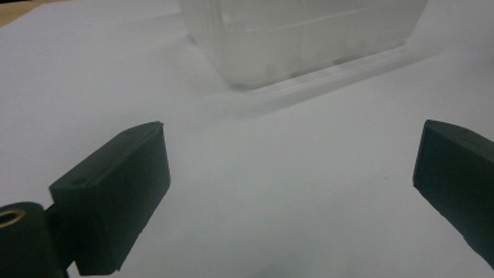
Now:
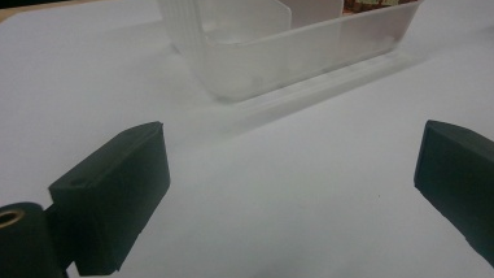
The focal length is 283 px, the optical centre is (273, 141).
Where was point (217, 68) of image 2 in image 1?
[234, 55]
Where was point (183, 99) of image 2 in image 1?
[200, 86]
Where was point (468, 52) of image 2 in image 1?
[479, 47]
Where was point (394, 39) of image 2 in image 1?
[405, 33]
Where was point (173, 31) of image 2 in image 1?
[191, 22]
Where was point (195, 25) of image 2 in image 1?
[214, 14]
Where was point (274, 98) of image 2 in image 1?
[287, 86]
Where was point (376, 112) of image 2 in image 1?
[385, 102]
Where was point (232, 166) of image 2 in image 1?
[247, 147]
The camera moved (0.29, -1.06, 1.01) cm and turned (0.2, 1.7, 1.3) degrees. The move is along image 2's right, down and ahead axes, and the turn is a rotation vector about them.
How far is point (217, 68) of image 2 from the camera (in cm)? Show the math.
In image 1: (234, 55)
Lens distortion: small
With the camera's turn undone = (234, 55) rotated by (-0.2, -1.7, -1.3) degrees = (224, 57)
Disparity in y = 57 − 68 = -11 px
Pixels from centre = 57 − 141 = -84 px
Depth = (focal length × move down − pixels from centre × move ahead) / disparity = (283 × (-1.06) − (-84) × 1.01) / (-11) = (-299.98 − (-84.84)) / (-11) = -215.14 / (-11) = 19.6 cm
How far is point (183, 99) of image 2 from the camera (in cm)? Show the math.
In image 1: (200, 86)
Lens distortion: small
With the camera's turn undone = (200, 86) rotated by (-0.2, -1.7, -1.3) degrees = (190, 88)
Disparity in y = 88 − 99 = -11 px
Pixels from centre = 88 − 141 = -53 px
Depth = (focal length × move down − pixels from centre × move ahead) / disparity = (283 × (-1.06) − (-53) × 1.01) / (-11) = (-299.98 − (-53.53)) / (-11) = -246.45 / (-11) = 22.4 cm
